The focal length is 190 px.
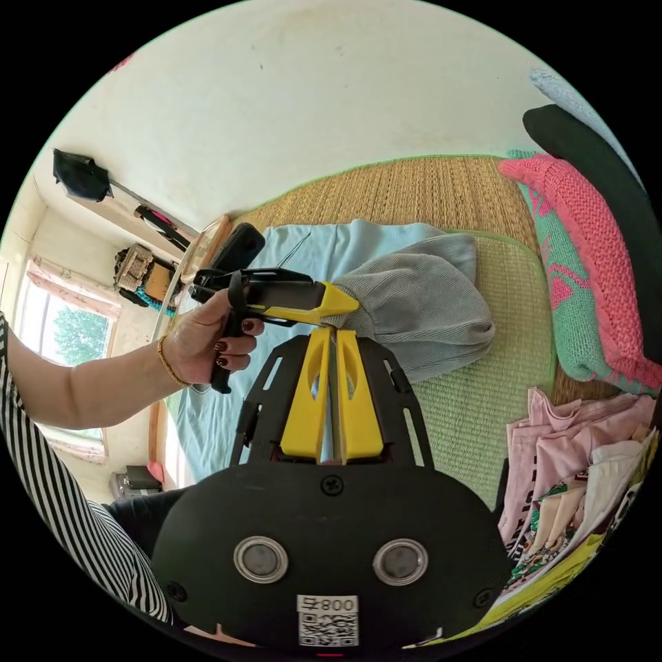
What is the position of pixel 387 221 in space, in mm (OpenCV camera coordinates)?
(102, -216, 322)

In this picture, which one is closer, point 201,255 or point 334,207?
point 334,207

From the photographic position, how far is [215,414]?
41.7 centimetres

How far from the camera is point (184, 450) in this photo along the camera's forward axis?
0.44 meters

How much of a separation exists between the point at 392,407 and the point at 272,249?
0.52m

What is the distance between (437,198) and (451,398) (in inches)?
13.57

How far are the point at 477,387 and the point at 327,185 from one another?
58.0 cm

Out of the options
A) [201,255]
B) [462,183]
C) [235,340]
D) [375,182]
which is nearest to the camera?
[235,340]

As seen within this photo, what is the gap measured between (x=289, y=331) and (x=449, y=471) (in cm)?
32.4

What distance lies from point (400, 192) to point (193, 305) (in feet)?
2.75

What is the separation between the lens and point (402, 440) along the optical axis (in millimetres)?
61

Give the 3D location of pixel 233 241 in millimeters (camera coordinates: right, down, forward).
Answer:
(-113, -105, 187)

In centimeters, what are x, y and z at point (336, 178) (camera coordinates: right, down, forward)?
(0.8, -43.5, 43.8)

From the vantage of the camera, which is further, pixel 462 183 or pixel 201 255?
pixel 201 255

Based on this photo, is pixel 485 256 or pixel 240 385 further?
pixel 240 385

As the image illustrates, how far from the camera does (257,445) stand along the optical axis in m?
0.06

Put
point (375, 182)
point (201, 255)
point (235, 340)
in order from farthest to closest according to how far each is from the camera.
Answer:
point (201, 255)
point (375, 182)
point (235, 340)

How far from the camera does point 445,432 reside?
0.634 ft

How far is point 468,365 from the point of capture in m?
0.20

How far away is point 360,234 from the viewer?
327mm

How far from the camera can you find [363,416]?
70 mm

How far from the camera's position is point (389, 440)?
0.201 feet

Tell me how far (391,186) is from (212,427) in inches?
28.02
